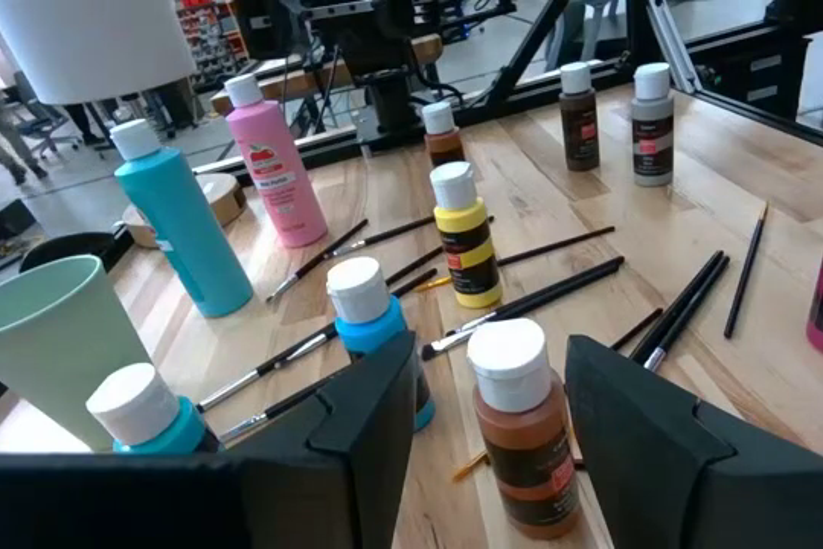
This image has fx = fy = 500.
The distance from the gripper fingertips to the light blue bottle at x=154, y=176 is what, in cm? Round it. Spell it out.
thirty-five centimetres

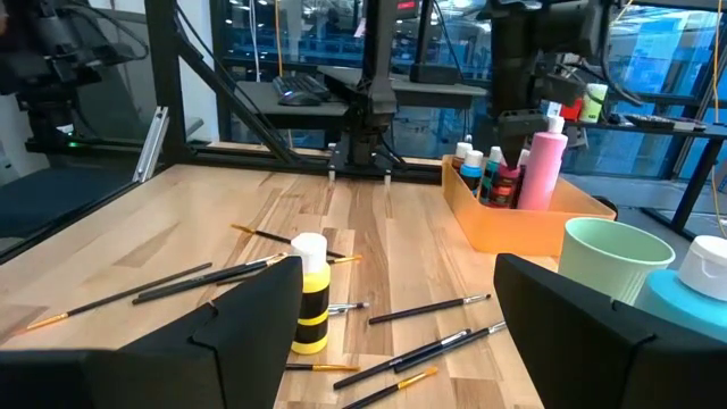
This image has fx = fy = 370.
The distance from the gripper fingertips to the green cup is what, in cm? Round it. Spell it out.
twenty-five centimetres

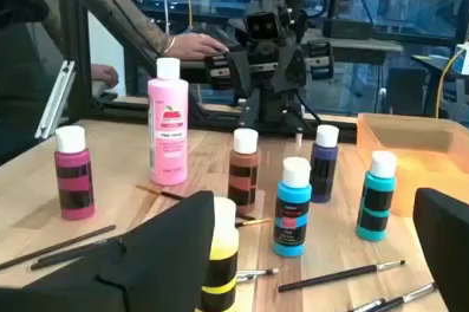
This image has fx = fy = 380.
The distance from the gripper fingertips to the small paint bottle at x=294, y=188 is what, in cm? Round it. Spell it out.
twenty-six centimetres

